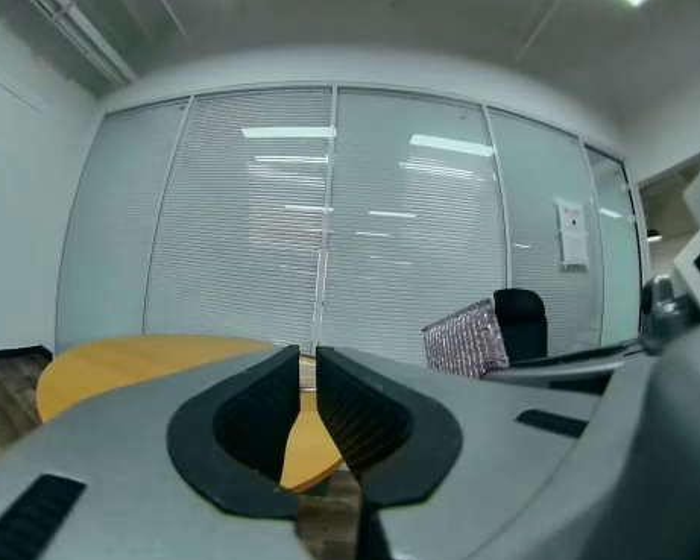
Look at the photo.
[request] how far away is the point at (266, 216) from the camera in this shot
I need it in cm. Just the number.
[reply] 115.0
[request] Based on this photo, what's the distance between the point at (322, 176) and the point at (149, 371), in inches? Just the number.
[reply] 46.7
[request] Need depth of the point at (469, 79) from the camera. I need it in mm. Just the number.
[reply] 1287
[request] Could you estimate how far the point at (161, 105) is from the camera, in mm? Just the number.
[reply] 1046
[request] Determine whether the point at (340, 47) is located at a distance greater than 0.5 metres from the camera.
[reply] Yes
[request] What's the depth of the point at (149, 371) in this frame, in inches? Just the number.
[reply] 20.1
